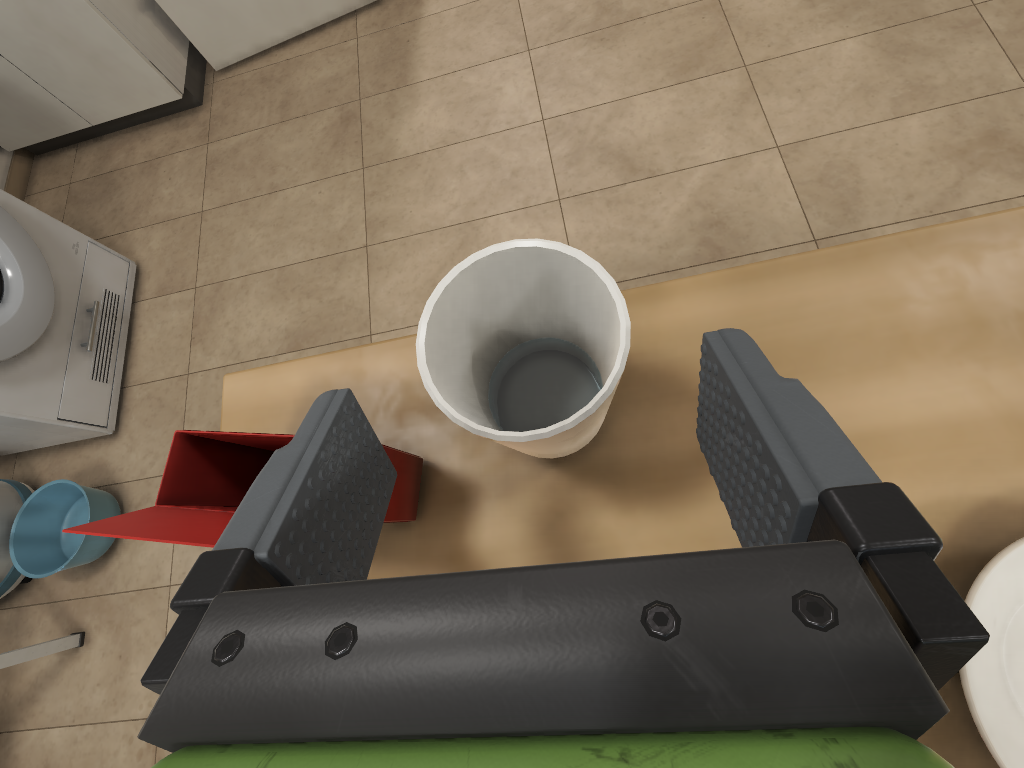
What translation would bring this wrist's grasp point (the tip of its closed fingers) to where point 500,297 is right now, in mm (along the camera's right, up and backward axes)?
(-9, 43, -49)

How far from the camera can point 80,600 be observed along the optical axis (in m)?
1.230

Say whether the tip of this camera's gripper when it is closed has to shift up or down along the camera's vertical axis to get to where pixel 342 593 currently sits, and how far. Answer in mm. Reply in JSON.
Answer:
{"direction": "down", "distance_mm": 24}

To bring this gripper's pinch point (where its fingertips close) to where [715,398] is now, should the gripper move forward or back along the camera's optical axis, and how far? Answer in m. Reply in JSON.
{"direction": "back", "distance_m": 0.024}

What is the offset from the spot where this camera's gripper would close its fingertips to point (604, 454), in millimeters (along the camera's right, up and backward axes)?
(41, -27, -91)

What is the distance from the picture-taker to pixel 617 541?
0.689 ft

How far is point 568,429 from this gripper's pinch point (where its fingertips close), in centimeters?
1.3

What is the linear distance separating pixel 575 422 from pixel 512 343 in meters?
0.092

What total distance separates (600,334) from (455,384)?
0.061 meters

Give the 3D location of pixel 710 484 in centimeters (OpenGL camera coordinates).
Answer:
(9.3, -4.7, -20.9)

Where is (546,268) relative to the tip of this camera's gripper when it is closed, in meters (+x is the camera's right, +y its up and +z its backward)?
(0.008, 0.050, -0.032)

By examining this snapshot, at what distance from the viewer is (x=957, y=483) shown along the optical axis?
0.192 metres

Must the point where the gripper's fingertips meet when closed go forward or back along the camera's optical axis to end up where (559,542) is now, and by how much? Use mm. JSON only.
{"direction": "forward", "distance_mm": 84}

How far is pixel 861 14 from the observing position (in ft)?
4.219

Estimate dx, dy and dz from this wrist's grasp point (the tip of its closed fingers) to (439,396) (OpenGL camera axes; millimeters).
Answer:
(-28, 4, -12)

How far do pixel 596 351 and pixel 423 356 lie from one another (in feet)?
0.274

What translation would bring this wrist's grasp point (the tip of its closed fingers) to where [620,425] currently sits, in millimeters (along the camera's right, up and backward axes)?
(49, -12, -93)

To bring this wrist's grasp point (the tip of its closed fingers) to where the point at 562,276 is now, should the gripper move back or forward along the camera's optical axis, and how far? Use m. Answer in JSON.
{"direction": "forward", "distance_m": 0.033}

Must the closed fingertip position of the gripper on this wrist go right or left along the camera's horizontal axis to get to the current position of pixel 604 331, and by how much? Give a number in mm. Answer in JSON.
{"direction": "right", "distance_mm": 30}

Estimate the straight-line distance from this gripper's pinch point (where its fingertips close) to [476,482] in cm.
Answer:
11.0
